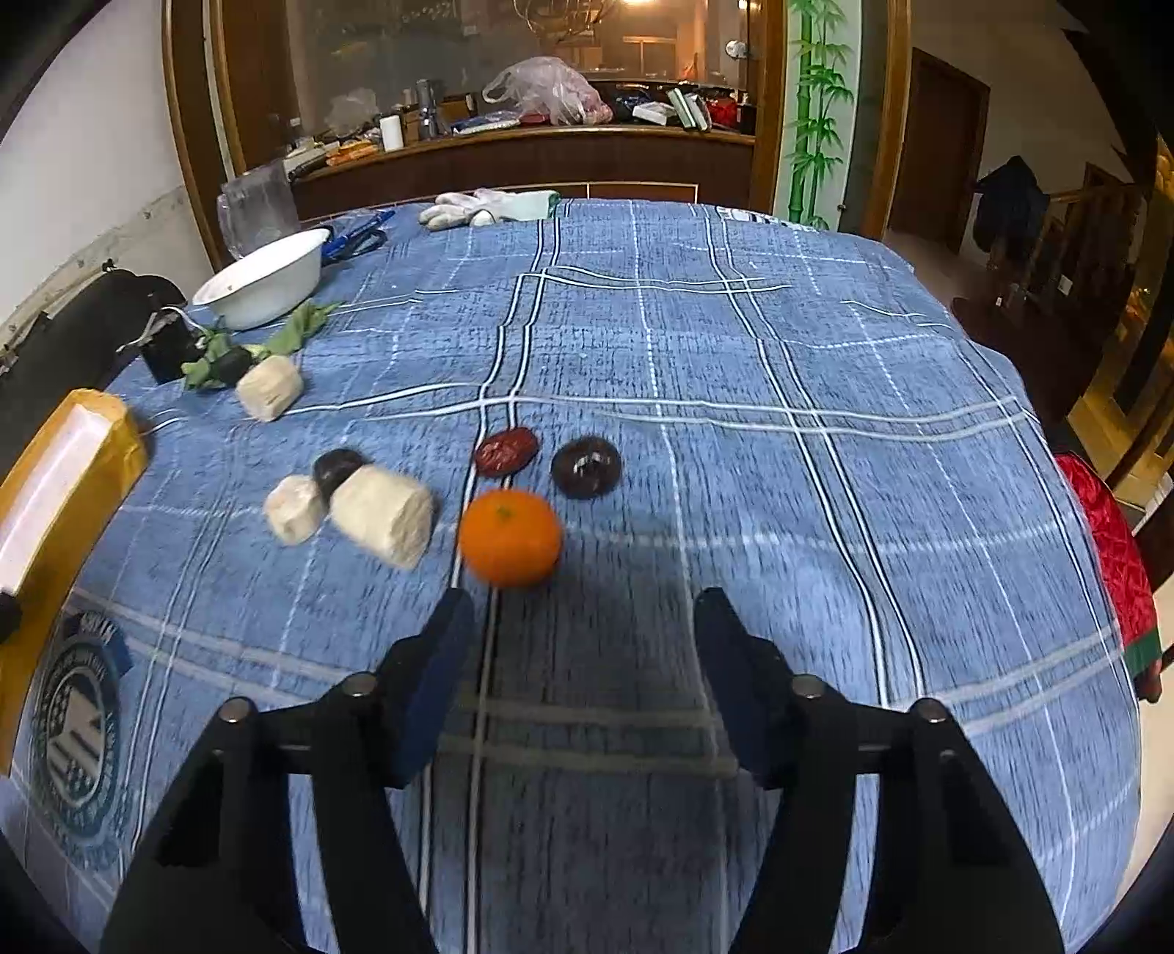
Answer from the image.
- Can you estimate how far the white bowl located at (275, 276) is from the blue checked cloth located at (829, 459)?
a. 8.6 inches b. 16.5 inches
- b
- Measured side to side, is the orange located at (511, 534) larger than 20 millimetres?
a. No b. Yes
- b
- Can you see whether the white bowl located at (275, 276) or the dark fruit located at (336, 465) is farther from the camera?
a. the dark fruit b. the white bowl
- b
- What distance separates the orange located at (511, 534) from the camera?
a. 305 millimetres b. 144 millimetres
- b
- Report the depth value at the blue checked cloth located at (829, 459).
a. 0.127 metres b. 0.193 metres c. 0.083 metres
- b
